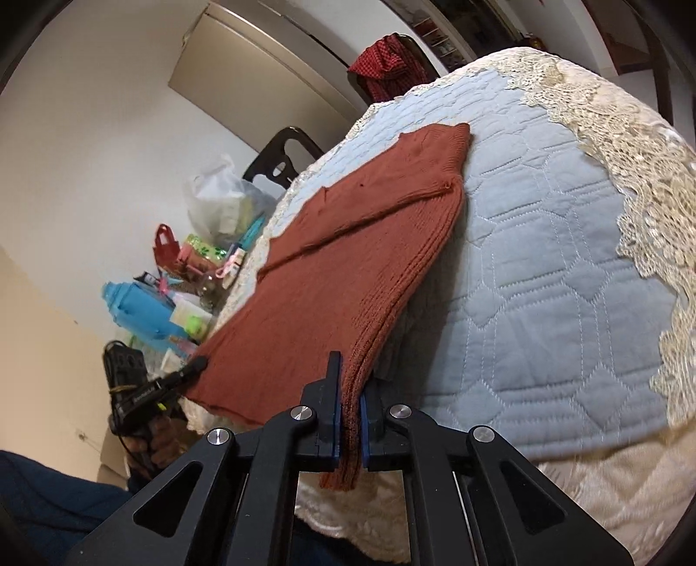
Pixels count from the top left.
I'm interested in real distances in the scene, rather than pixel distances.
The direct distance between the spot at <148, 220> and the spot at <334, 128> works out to 37.8 inches.
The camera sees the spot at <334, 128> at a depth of 44.5 inches.
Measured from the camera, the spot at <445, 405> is 4.9 inches away.
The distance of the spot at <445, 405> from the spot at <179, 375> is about 11.4 inches.
